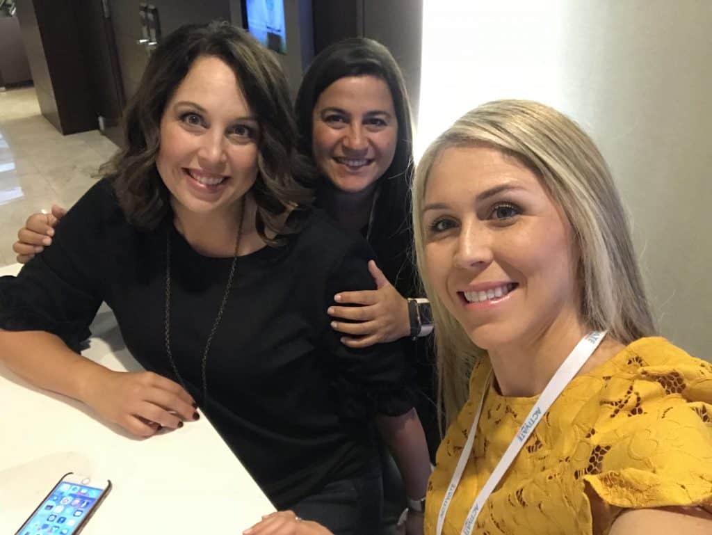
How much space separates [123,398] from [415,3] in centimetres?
139

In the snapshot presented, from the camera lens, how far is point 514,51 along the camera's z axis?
5.25 feet

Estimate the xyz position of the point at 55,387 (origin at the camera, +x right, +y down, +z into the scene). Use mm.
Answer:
(-536, 213, 1105)

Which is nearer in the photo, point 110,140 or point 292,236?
point 292,236

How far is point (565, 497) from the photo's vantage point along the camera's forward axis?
0.71 metres

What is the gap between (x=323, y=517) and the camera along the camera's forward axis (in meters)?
1.22

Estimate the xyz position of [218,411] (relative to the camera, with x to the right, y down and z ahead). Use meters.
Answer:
(-0.27, 0.28, 1.22)

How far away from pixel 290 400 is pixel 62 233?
0.58 m

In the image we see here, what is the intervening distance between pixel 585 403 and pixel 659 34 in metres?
0.92

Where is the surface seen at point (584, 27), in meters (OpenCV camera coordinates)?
(0.53, -0.56, 1.43)

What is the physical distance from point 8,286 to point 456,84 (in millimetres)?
1263

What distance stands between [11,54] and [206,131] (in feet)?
23.2

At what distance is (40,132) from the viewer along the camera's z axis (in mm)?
5363

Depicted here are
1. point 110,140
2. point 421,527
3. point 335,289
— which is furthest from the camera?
point 110,140

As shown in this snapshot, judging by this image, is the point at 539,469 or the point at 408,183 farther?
the point at 408,183

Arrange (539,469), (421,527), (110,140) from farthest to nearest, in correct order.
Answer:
(110,140)
(421,527)
(539,469)

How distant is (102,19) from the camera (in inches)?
181

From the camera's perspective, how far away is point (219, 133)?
1.12 metres

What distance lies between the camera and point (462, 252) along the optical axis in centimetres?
81

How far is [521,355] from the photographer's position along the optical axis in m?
0.89

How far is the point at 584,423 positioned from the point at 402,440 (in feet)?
2.08

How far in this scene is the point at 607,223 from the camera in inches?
32.1

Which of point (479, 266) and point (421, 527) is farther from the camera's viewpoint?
point (421, 527)
